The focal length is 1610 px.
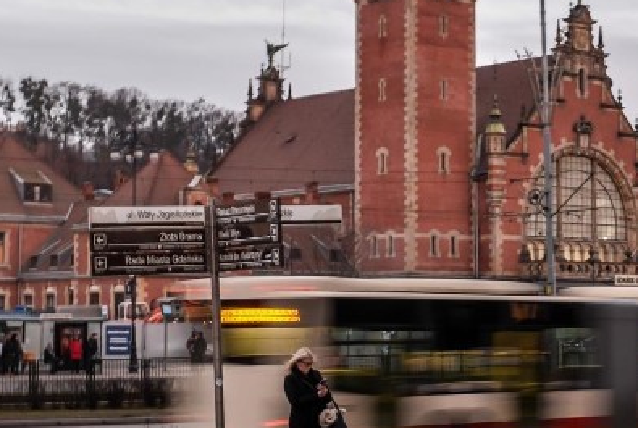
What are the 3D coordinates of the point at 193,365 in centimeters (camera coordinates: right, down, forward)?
(-182, 219, 2341)

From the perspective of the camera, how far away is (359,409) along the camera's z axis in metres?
21.8

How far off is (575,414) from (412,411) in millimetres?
3714

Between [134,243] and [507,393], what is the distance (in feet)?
27.7

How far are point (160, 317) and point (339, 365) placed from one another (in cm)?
5044

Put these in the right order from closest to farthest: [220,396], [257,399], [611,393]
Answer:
[220,396] < [257,399] < [611,393]

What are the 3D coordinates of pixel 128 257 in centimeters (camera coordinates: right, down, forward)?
(-204, 47, 1726)

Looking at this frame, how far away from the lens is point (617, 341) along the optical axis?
85.2ft

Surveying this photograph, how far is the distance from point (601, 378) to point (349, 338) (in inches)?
214

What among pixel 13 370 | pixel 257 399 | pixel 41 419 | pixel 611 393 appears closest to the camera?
pixel 257 399

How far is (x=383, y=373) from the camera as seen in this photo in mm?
22164

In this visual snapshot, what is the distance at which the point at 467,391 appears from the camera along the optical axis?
76.3 ft

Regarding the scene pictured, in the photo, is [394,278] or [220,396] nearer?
[220,396]

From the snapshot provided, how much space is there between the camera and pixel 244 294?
22182mm

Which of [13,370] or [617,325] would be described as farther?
[13,370]

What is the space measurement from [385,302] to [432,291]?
101cm

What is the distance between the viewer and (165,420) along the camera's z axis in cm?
3295

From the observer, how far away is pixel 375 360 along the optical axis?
2214cm

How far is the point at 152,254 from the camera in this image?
17.3m

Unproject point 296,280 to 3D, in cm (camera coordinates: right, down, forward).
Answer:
(-31, 90, 2205)

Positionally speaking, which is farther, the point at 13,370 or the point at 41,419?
the point at 13,370

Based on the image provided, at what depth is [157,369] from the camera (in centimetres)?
4761

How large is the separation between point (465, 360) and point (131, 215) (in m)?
7.15
